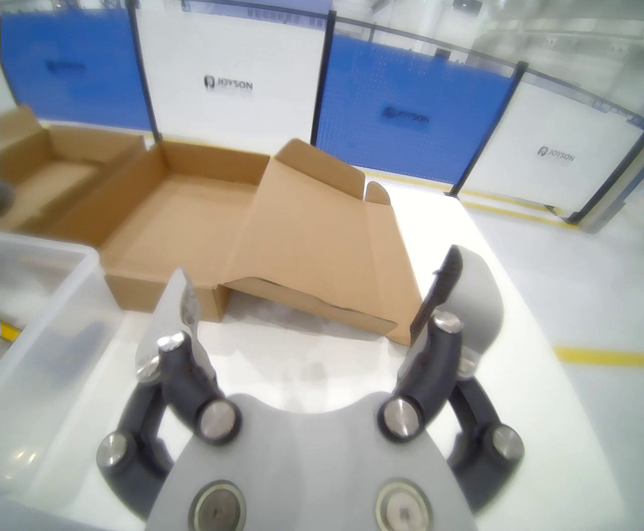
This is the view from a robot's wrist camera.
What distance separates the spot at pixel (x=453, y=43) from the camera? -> 1.69 m
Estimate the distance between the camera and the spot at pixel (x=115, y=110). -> 2.18 m
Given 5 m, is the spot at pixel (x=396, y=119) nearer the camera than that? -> yes
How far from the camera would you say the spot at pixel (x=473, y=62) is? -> 1.77 m
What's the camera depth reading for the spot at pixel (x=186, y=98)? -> 2.08 m
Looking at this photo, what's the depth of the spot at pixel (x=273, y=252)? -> 0.30 m
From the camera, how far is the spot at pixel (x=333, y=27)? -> 1.68 m
